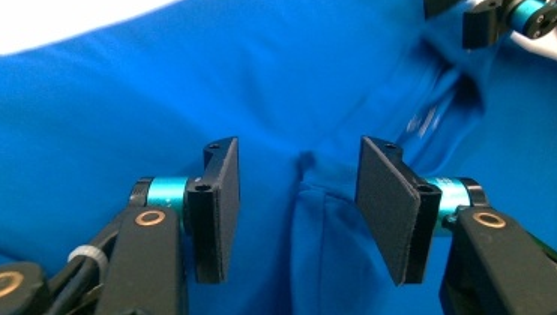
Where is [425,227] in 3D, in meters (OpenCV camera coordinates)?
(0.036, 0.017, 0.079)

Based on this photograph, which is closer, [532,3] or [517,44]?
[532,3]

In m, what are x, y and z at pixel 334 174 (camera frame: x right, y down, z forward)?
(0.030, 0.009, 0.179)

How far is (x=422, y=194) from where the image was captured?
0.076 meters

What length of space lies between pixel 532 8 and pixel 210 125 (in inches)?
6.63

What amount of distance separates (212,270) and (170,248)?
0.078ft

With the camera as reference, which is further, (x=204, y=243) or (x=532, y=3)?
(x=532, y=3)

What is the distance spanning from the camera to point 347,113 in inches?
7.91

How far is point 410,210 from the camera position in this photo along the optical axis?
0.079 m

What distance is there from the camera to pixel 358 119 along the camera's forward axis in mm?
200

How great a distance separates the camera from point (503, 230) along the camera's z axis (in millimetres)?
69

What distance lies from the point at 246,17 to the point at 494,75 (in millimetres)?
182

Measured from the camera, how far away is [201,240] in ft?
0.262

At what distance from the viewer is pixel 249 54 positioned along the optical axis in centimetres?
18.8

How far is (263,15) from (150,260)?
0.557 feet

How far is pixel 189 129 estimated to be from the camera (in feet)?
0.538

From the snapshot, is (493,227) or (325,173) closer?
(493,227)

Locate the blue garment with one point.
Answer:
[177, 93]
